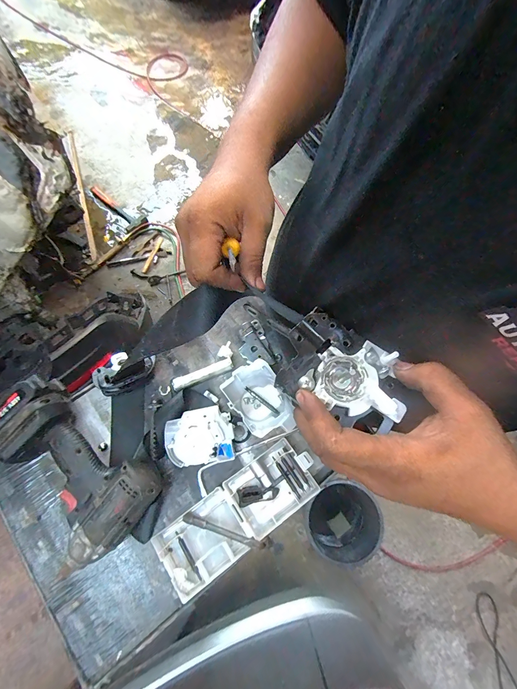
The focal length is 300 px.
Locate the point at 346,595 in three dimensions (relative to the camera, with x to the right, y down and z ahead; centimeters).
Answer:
(32.1, 92.2, 108.5)

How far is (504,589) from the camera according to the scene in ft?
3.606

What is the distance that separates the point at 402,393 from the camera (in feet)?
0.797

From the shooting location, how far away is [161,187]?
1.651m

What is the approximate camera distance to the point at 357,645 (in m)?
1.072

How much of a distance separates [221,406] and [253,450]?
0.081m

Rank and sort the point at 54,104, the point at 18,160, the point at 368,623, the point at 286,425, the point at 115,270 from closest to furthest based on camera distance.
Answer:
the point at 286,425
the point at 18,160
the point at 368,623
the point at 115,270
the point at 54,104

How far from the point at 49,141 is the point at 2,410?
2.437 feet

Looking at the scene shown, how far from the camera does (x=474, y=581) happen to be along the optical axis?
111.9 cm

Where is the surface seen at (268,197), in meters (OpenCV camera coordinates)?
(0.009, -0.135, 0.272)

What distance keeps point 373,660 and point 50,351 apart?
1518 millimetres

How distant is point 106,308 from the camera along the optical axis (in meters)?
0.955

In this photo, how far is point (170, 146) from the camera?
179.4cm

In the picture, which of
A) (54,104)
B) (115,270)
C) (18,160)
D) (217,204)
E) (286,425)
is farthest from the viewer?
(54,104)

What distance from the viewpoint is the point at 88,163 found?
5.307 ft

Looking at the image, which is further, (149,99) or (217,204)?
(149,99)

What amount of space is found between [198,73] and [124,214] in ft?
3.459

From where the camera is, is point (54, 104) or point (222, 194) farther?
point (54, 104)

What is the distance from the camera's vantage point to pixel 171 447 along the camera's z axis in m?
0.406

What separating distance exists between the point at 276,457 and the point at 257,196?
337 millimetres

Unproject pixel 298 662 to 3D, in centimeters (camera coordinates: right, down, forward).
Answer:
(13.8, 109.5, 101.8)

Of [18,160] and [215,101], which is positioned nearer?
[18,160]

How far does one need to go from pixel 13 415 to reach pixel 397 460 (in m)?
0.436
